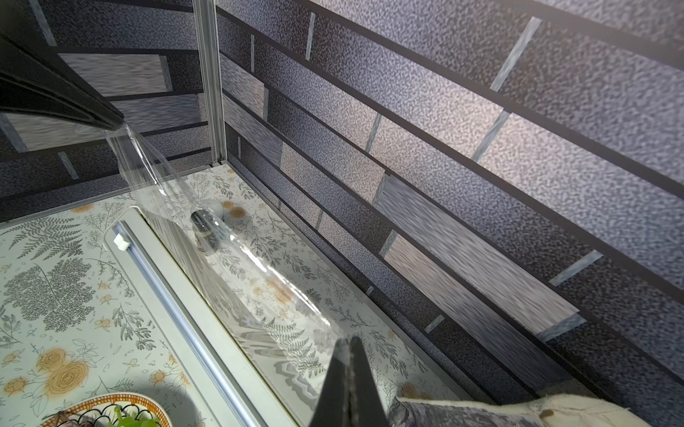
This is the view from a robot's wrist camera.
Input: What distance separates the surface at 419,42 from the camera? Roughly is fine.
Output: Its depth is about 34 centimeters.
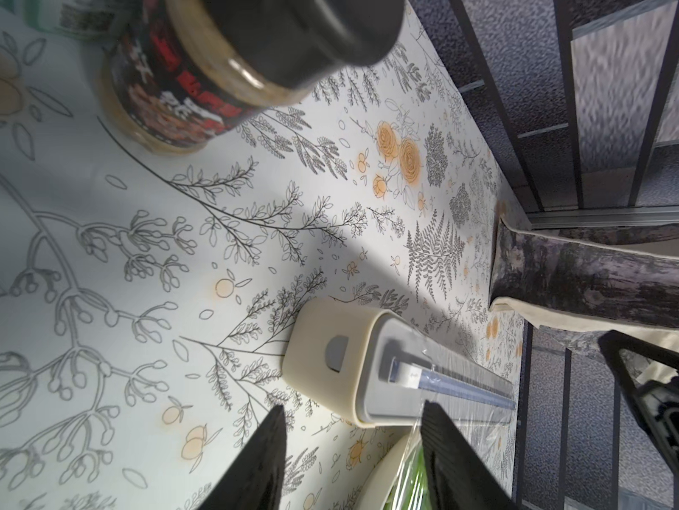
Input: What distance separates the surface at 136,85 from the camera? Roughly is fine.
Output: Its depth is about 9 centimeters.
